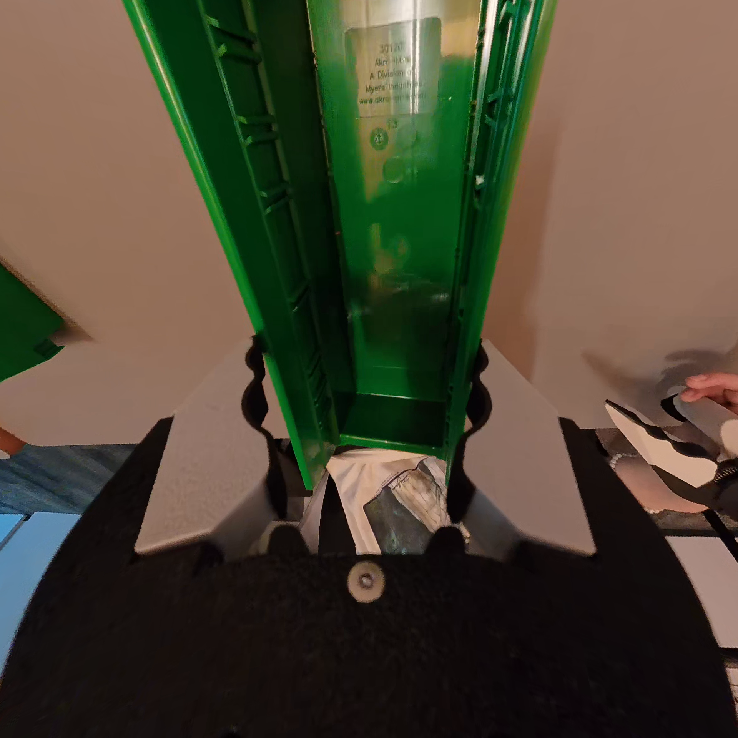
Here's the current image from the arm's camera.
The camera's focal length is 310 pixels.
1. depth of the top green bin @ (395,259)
Maybe 19 centimeters.
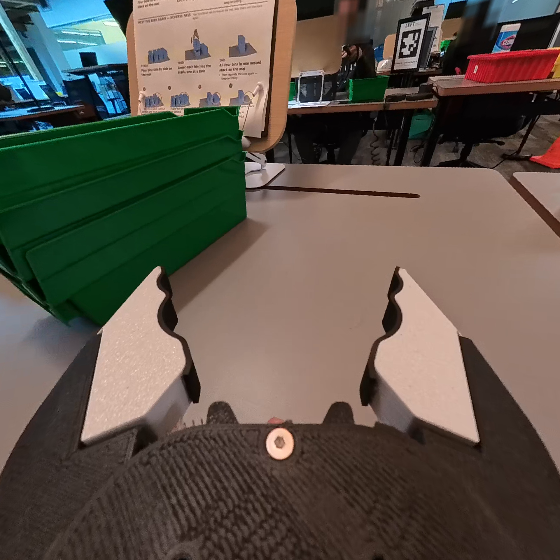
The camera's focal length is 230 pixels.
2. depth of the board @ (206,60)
Maybe 41 centimeters.
